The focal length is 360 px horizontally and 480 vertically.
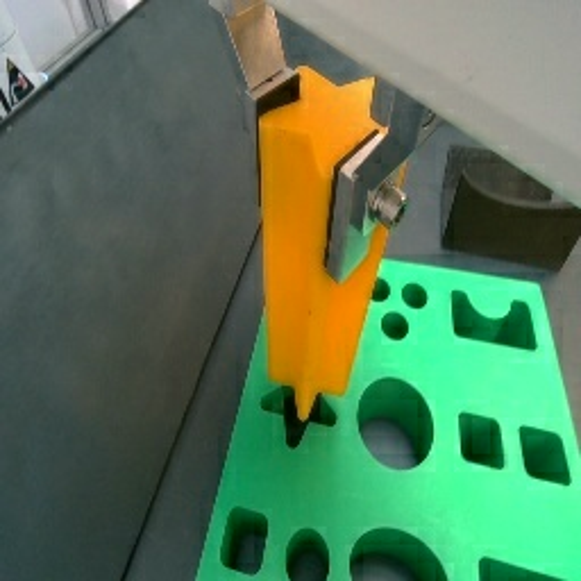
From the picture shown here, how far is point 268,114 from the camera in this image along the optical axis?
0.427ft

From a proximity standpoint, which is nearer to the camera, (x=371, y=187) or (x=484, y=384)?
(x=371, y=187)

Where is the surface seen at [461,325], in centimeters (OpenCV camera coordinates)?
(15.8, 2.2, 31.3)

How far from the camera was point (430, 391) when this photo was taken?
26.0cm

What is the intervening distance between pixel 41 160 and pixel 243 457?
23.1cm

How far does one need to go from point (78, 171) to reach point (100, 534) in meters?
0.213

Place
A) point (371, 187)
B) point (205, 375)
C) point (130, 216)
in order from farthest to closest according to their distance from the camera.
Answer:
point (205, 375) → point (130, 216) → point (371, 187)

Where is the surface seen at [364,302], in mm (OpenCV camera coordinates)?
(40, 4, 175)

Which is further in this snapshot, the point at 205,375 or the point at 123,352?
the point at 205,375

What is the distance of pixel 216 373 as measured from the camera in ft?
1.105

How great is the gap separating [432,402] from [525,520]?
73 mm

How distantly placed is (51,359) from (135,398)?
64mm

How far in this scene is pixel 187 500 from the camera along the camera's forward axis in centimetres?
28.1

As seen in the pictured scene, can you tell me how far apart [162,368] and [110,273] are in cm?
7.4

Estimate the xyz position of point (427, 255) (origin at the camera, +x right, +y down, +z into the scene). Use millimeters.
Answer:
(160, -32, 394)

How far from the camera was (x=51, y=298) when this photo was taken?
25.9 cm

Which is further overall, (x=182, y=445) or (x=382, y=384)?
(x=182, y=445)

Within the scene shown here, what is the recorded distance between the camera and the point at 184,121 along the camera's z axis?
0.380 m

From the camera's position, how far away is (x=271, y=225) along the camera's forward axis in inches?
5.82

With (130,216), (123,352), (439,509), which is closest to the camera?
(439,509)

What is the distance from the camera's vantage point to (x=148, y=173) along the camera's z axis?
1.106ft

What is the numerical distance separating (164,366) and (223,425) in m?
0.064

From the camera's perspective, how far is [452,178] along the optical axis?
436 millimetres
